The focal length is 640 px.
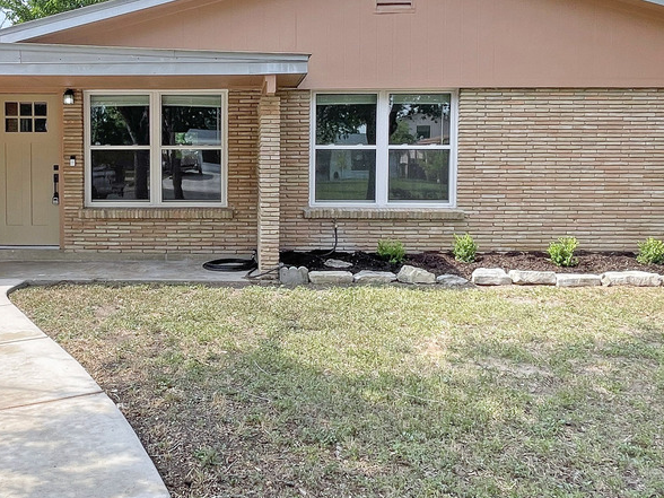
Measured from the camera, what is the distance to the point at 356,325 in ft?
20.8

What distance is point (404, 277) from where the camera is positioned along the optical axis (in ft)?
27.3

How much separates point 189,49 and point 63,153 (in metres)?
2.49

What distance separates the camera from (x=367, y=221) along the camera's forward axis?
378 inches

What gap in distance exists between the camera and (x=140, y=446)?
3535 mm

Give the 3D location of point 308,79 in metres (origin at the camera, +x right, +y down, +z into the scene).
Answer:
(-0.42, -2.49, 9.10)

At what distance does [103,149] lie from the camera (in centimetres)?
920

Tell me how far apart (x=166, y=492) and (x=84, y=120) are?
7383 millimetres

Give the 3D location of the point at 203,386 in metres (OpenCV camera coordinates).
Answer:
(-0.96, 0.96, 4.53)

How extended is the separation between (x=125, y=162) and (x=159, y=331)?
174 inches

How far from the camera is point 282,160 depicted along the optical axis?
30.9ft

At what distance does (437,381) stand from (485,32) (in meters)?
6.27

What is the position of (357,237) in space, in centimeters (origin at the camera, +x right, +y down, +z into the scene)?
(26, -22, 961)

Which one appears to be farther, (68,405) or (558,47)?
(558,47)

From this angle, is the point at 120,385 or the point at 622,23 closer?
the point at 120,385

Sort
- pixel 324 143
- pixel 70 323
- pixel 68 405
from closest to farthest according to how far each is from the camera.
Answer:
pixel 68 405, pixel 70 323, pixel 324 143

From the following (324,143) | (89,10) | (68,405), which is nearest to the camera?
(68,405)

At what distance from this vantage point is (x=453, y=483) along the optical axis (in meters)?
3.48

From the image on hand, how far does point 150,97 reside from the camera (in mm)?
9120

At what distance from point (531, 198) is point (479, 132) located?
1235 millimetres

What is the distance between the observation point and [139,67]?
6.96m

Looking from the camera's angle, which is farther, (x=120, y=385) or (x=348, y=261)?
(x=348, y=261)

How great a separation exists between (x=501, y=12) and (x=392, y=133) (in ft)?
7.46
